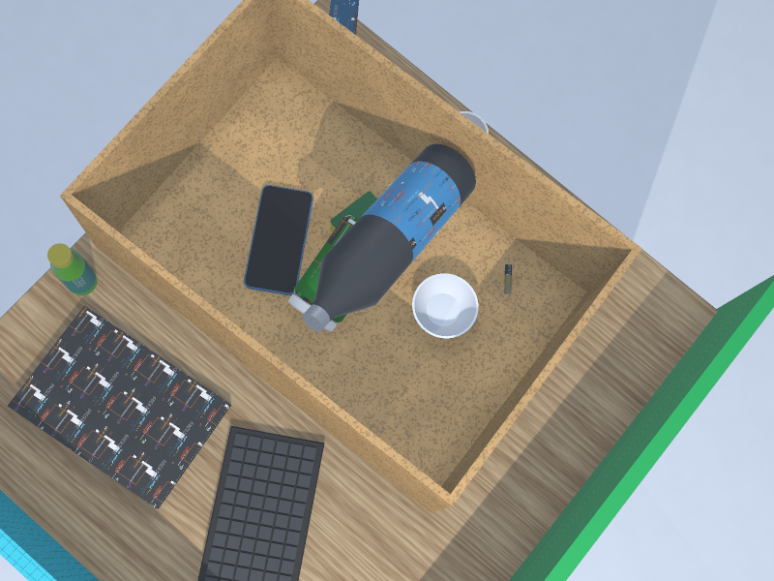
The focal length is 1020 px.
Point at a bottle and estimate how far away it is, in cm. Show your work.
Location: (72, 269)
Opposite edges: (60, 279), (82, 258)
Size in the image = sqrt((82 - 60)**2 + (279 - 258)**2) = 30 px
Physical size ~ 3.9 cm
Depth = focal length * physical size / size in the image = 1020 * 3.9 / 30 = 132.6 cm
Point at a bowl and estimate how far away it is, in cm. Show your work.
Location: (445, 305)
Opposite edges: (412, 305), (477, 305)
Size in the image = 477 - 412 = 65 px
Physical size ~ 9.2 cm
Depth = focal length * physical size / size in the image = 1020 * 9.2 / 65 = 144.4 cm
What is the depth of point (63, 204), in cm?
240.8
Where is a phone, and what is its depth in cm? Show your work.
Location: (279, 240)
Opposite edges: (268, 291), (288, 187)
Size in the image = sqrt((288 - 268)**2 + (291 - 187)**2) = 106 px
Physical size ~ 15.7 cm
Depth = focal length * physical size / size in the image = 1020 * 15.7 / 106 = 151.1 cm
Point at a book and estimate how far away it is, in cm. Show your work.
Location: (120, 407)
Opposite edges: (46, 355), (194, 456)
Size in the image = sqrt((194 - 46)**2 + (456 - 355)**2) = 179 px
Physical size ~ 24.6 cm
Depth = focal length * physical size / size in the image = 1020 * 24.6 / 179 = 140.2 cm
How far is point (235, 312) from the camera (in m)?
1.441
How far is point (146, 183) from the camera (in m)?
1.427
